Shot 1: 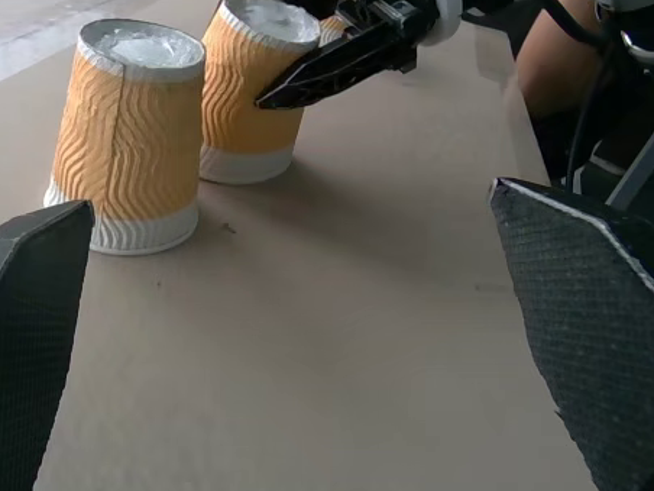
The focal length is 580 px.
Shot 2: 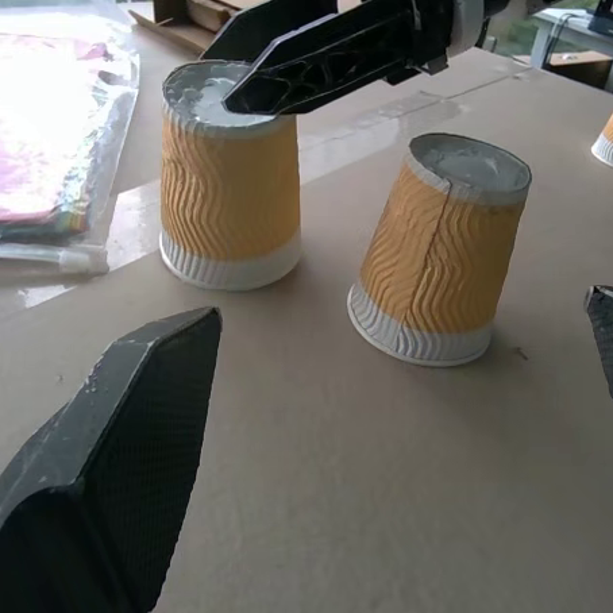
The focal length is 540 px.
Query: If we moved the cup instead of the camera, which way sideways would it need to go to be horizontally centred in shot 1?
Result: right
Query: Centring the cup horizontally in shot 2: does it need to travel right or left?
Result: left
